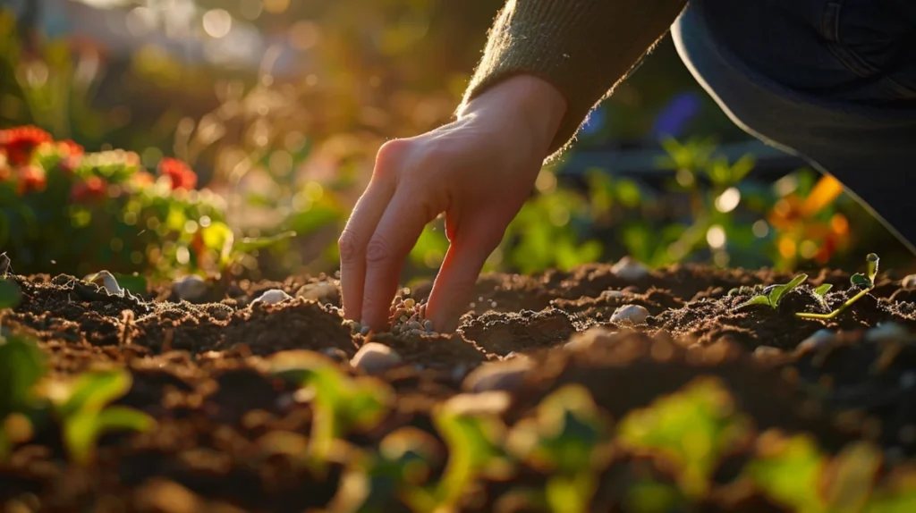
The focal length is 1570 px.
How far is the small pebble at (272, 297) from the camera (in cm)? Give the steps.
Endpoints: (252, 302), (292, 297)
Actual span ≈ 2.4 cm
Span in the image = √((292 − 252)² + (302 − 297)²) = 40 px
Distance = focal length × actual span / span in the image = 1570 × 2.4 / 40 = 94.2 cm
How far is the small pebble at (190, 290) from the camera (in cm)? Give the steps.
Endpoints: (171, 287), (208, 287)
Actual span ≈ 2.4 cm
Span in the image = 208 − 171 = 37 px
Distance = focal length × actual span / span in the image = 1570 × 2.4 / 37 = 101.8 cm
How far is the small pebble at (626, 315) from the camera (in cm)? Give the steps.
Endpoints: (613, 313), (649, 315)
Actual span ≈ 2.1 cm
Span in the image = √((649 − 613)² + (315 − 313)²) = 36 px
Distance = focal length × actual span / span in the image = 1570 × 2.1 / 36 = 91.6 cm
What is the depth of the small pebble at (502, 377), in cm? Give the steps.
Endpoints: (462, 383), (531, 371)
Actual span ≈ 3.1 cm
Span in the image = √((531 − 462)² + (383 − 371)²) = 70 px
Distance = focal length × actual span / span in the image = 1570 × 3.1 / 70 = 69.5 cm
